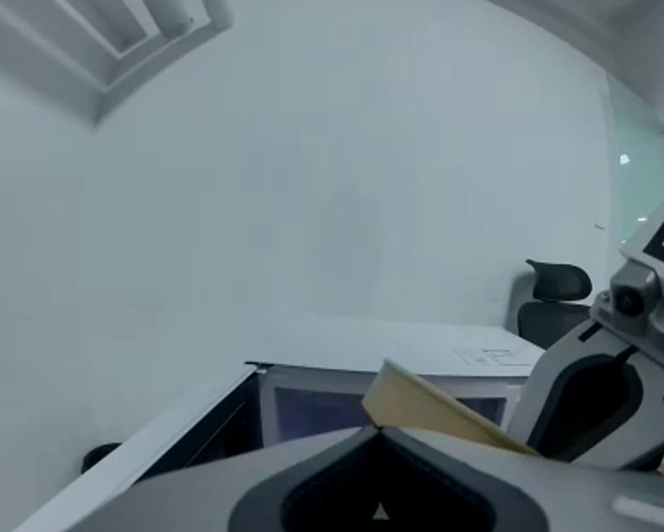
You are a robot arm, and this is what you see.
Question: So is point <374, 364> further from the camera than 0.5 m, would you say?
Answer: No.

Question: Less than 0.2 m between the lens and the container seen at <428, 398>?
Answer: Yes.

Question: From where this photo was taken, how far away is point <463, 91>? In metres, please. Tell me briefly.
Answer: 0.930 m.

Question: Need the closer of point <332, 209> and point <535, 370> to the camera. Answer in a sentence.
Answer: Point <535, 370> is closest.

